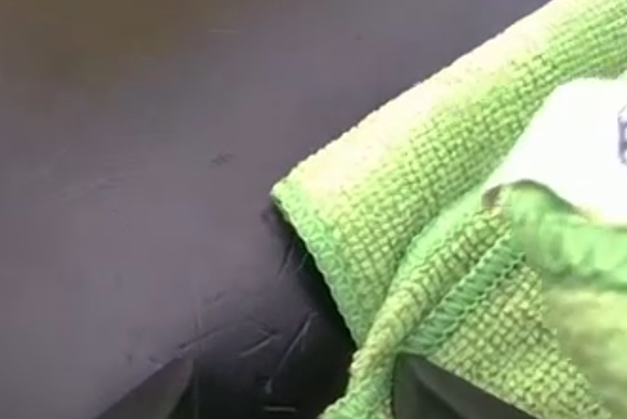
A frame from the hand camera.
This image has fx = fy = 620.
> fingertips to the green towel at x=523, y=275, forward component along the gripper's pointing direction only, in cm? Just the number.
1.1
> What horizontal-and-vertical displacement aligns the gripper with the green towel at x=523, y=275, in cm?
4.2 to the right; 1.7 up
